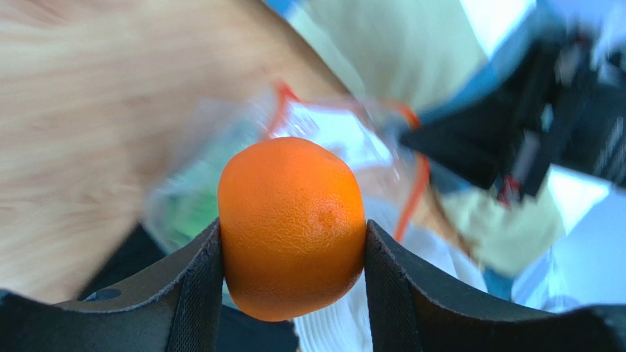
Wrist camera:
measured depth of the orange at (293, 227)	0.12 meters
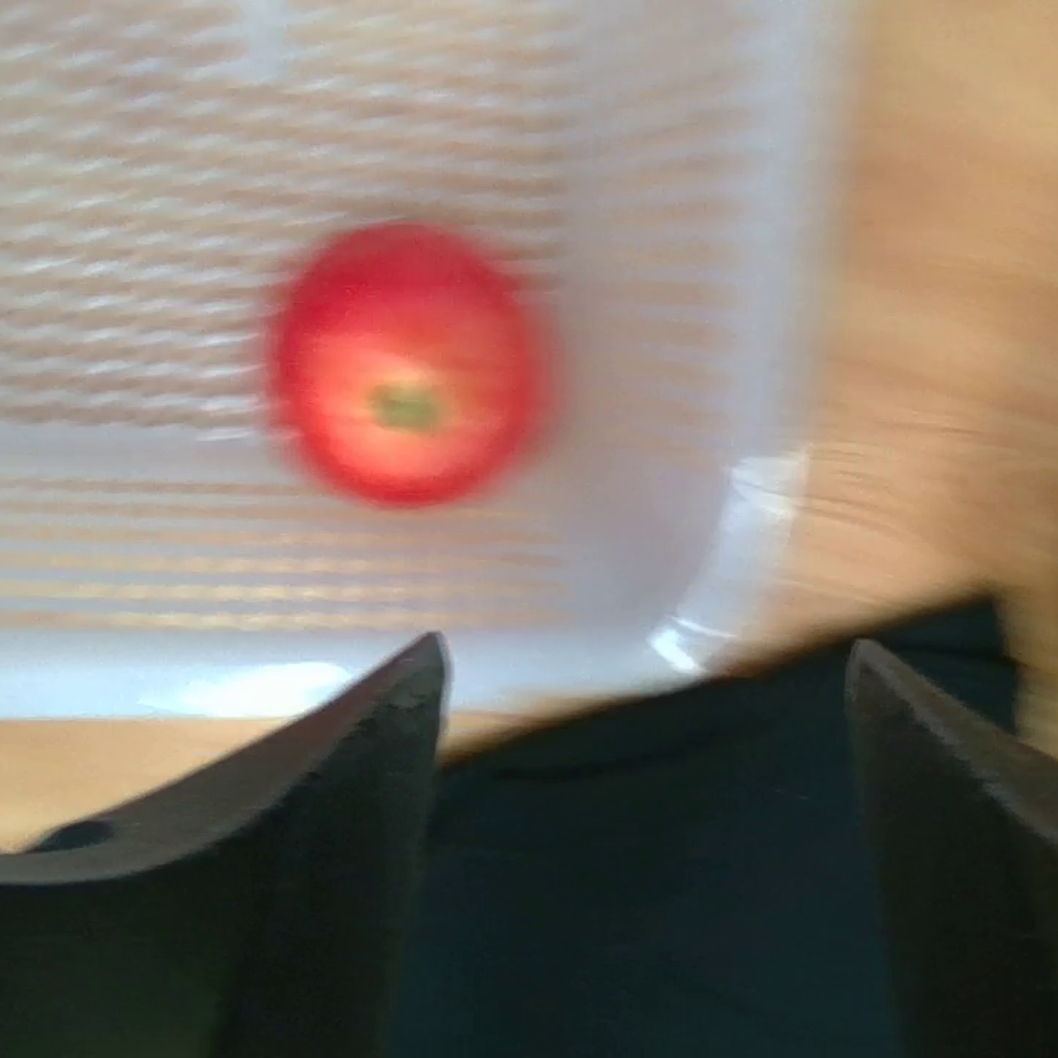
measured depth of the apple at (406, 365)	0.24 meters
